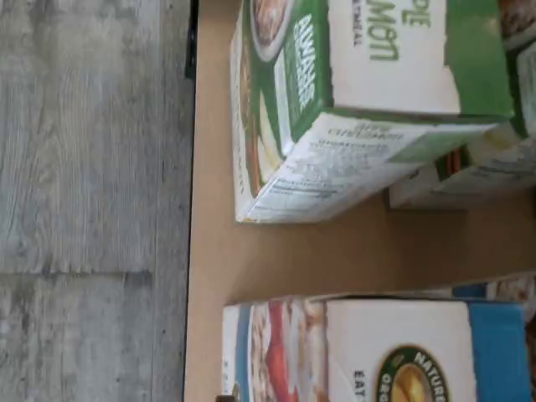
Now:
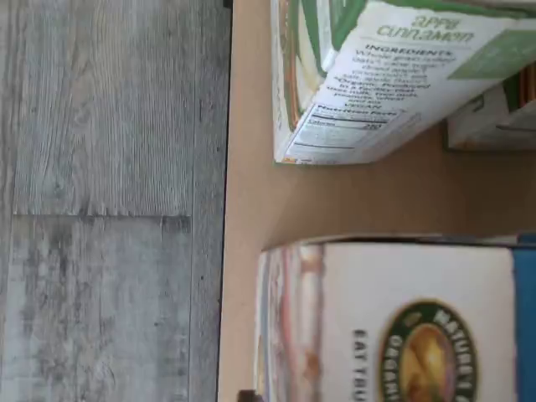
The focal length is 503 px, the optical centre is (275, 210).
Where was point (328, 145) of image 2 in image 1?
[286, 208]
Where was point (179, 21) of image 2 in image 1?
[143, 89]
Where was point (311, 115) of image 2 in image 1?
[272, 186]
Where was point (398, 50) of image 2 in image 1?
[344, 144]
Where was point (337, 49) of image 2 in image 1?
[296, 142]
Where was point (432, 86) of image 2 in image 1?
[373, 168]
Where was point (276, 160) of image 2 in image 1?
[238, 220]
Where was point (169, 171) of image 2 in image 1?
[132, 228]
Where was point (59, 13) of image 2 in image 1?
[26, 80]
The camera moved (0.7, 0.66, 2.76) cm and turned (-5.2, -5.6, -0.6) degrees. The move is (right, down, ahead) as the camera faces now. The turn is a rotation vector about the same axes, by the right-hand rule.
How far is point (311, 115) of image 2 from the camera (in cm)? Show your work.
Match in image 1: (272, 186)
Lens distortion: small
Corrected for the turn = (272, 186) rotated by (5.2, 5.6, 0.6) degrees = (322, 140)
Parallax in y = 140 − 115 = 25 px
Pixels from centre = 140 − 210 = -70 px
Depth = (focal length × move down − pixels from centre × move ahead) ÷ parallax = (503 × 0.66 − (-70) × 2.76) ÷ 25 = (331.98 − (-193.2)) ÷ 25 = 525.18 ÷ 25 = 21.0 cm
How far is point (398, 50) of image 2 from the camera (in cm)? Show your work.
Match in image 1: (344, 144)
Lens distortion: small
Corrected for the turn = (344, 144) rotated by (5.2, 5.6, 0.6) degrees = (397, 96)
Parallax in y = 96 − 50 = 46 px
Pixels from centre = 96 − 210 = -114 px
Depth = (focal length × move down − pixels from centre × move ahead) ÷ parallax = (503 × 0.66 − (-114) × 2.76) ÷ 46 = (331.98 − (-314.64)) ÷ 46 = 646.62 ÷ 46 = 14.1 cm
